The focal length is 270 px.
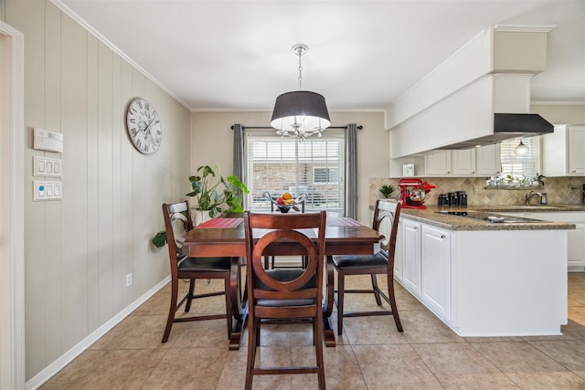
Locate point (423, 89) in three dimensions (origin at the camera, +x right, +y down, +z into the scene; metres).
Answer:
(1.55, -1.25, 3.16)

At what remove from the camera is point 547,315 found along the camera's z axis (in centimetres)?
214

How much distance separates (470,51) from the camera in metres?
2.37

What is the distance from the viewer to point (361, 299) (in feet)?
9.46

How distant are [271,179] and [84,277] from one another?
285 cm

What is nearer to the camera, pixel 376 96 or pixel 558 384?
pixel 558 384

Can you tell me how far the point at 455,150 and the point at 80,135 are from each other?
13.3 ft

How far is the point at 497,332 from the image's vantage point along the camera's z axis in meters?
2.15

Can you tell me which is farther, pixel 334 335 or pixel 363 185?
pixel 363 185

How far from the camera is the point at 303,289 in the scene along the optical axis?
1710mm

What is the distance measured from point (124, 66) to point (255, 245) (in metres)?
2.36

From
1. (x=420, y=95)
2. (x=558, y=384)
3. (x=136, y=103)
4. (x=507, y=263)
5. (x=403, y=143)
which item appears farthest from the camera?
(x=403, y=143)

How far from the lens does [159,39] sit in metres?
2.33

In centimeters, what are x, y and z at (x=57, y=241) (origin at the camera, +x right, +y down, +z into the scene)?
(-158, 31, 180)

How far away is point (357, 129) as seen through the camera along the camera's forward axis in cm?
435

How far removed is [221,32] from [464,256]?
2.69 meters

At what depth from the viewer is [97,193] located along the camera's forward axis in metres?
2.20

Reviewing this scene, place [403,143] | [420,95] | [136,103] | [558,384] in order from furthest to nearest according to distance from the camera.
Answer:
[403,143] > [420,95] > [136,103] > [558,384]

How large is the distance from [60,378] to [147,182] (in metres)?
1.84

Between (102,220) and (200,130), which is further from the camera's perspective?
(200,130)

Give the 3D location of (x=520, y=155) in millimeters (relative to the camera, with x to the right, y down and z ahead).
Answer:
(3465, -597, 4062)

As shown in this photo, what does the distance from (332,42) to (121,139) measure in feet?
7.01

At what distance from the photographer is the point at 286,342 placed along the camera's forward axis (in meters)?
2.11
